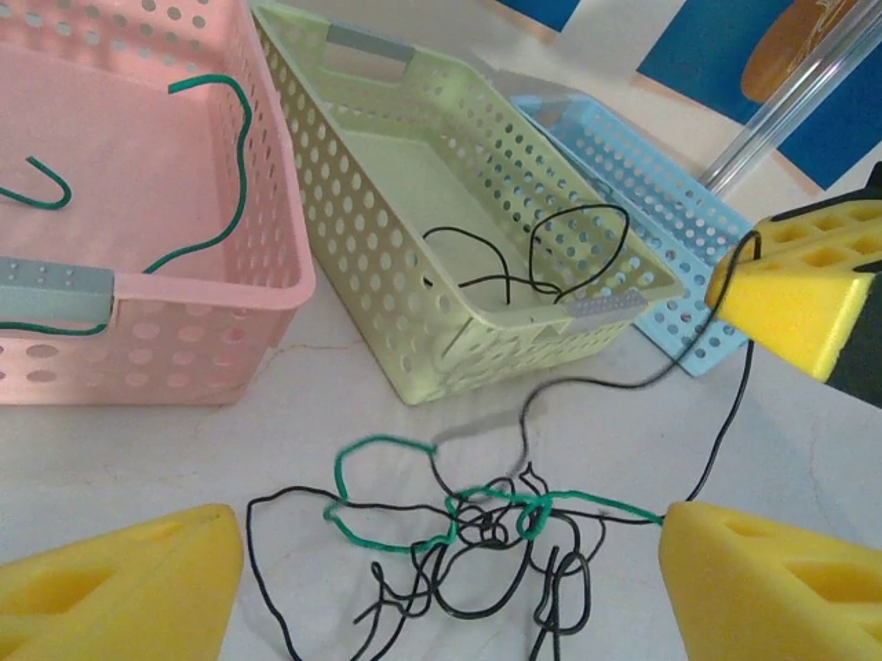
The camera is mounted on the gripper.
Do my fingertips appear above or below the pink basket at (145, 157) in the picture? below
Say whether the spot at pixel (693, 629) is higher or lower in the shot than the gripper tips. lower
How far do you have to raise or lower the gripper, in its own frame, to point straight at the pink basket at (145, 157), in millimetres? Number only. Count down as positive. -26
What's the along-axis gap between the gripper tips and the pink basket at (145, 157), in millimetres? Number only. 262
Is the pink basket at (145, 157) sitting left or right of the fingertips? left
